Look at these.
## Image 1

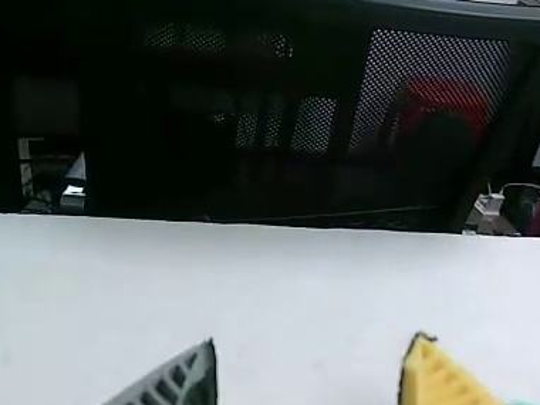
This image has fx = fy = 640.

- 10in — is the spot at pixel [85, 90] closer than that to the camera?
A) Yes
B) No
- B
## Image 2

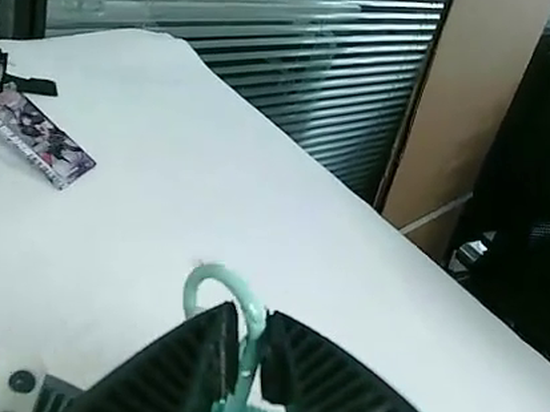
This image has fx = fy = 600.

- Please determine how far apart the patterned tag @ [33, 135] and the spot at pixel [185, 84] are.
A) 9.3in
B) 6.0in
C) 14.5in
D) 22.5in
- A
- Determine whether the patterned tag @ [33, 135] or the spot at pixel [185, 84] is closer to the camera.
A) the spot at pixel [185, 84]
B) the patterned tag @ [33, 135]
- B
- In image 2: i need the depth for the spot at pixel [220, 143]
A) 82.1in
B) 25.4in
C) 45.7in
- B
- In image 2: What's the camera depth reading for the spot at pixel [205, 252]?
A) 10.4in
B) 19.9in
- B
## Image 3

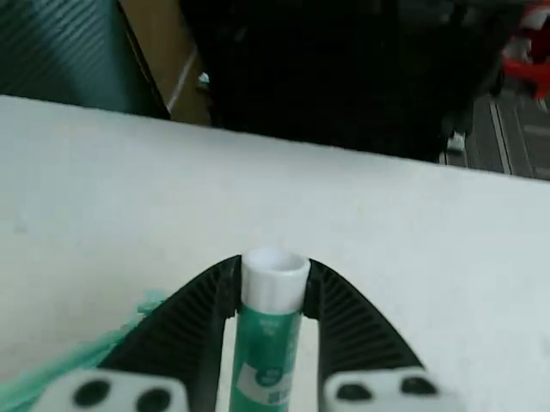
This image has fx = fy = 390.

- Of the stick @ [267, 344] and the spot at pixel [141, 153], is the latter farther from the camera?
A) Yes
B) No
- A
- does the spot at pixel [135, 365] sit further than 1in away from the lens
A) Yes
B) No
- A
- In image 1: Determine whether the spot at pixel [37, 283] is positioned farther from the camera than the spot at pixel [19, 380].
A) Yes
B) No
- A
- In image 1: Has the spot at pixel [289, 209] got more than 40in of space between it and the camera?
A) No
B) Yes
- A
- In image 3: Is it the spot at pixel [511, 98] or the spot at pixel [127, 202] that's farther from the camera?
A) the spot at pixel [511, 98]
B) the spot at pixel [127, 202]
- A
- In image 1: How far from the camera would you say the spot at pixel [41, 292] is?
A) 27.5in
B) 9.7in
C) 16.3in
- C
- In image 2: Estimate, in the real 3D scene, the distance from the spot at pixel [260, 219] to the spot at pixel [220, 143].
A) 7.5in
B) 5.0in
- B
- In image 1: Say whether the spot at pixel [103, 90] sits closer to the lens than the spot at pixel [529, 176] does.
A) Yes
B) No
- A
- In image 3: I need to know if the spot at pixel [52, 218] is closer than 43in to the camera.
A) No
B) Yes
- B
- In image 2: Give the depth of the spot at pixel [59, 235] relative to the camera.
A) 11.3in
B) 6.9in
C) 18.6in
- C
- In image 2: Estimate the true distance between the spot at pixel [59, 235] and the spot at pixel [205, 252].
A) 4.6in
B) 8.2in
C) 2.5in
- A
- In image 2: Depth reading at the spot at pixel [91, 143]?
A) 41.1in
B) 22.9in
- B
